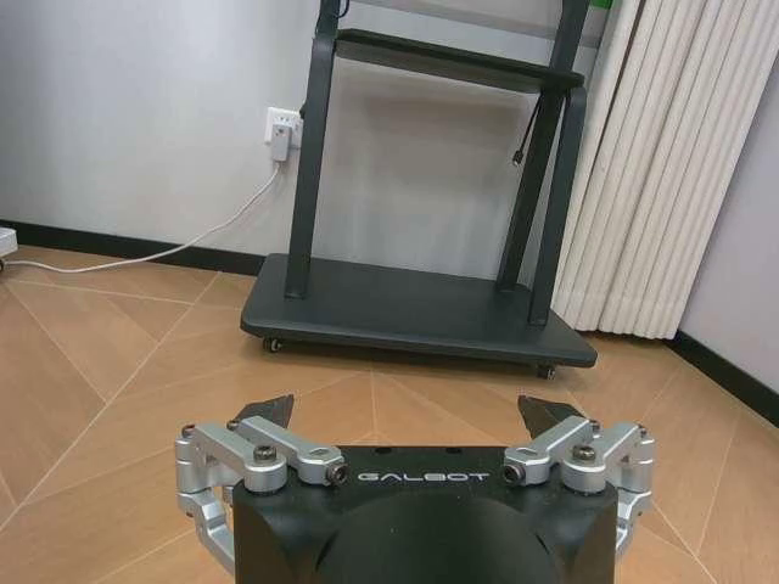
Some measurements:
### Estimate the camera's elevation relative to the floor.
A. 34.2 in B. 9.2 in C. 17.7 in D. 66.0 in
C

